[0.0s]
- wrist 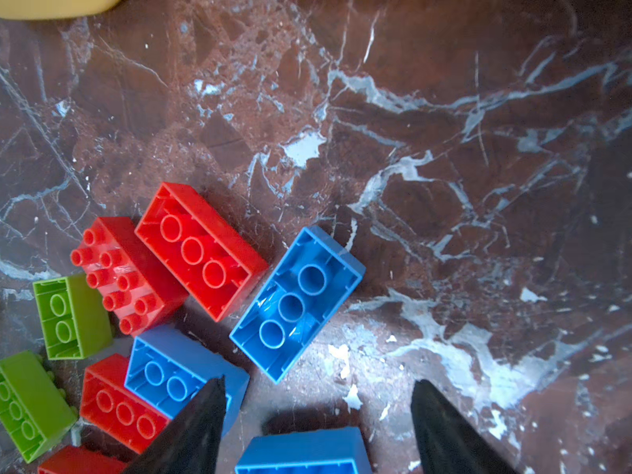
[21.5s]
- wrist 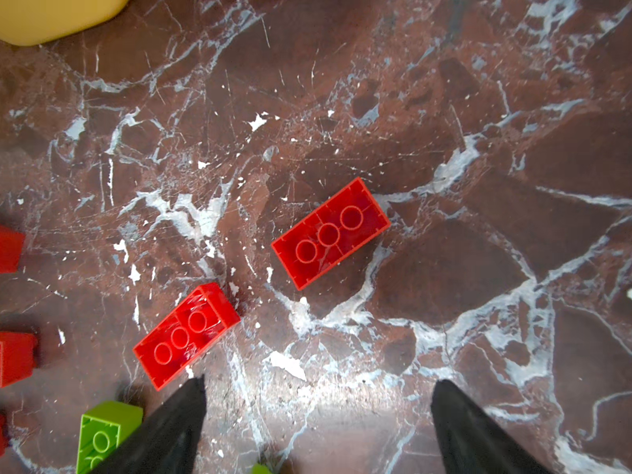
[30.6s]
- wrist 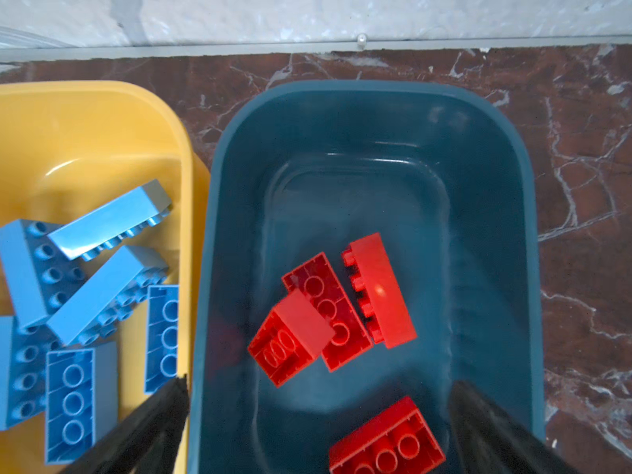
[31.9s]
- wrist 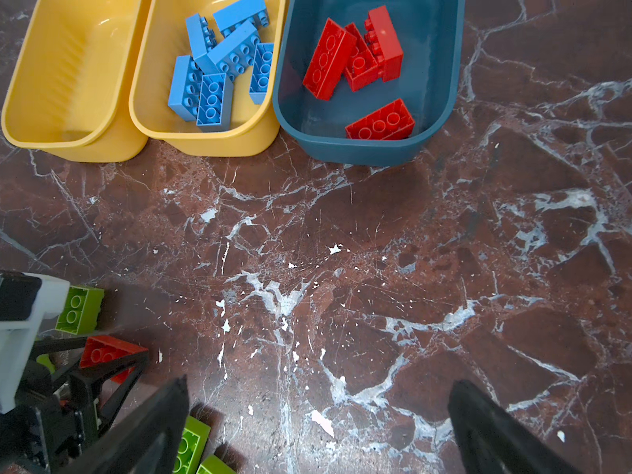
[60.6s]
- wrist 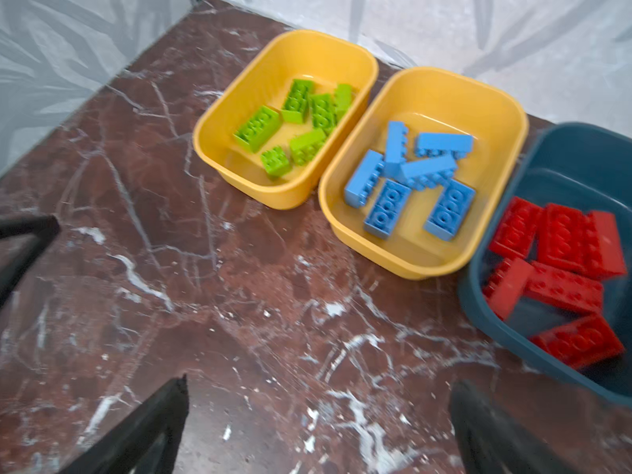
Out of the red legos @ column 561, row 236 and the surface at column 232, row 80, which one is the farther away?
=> the surface at column 232, row 80
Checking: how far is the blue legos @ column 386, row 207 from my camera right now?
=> approximately 12.8 inches
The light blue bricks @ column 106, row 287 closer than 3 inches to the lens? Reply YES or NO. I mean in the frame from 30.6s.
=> NO
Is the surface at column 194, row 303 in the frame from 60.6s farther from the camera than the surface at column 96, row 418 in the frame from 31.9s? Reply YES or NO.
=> YES
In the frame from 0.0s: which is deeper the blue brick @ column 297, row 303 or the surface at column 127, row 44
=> the surface at column 127, row 44
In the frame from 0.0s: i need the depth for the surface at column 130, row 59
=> approximately 6.3 inches
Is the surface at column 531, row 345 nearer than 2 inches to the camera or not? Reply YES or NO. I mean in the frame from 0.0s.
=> NO
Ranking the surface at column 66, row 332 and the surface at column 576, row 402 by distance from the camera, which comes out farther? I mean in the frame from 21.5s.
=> the surface at column 66, row 332
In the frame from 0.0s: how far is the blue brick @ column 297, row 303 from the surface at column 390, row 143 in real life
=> approximately 3.3 inches
